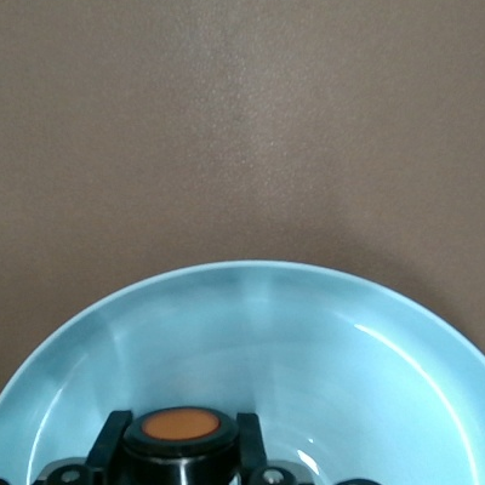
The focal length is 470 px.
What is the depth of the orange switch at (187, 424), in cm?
14.5
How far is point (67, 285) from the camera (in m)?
0.16
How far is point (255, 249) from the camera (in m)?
0.15
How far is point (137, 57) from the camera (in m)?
0.15
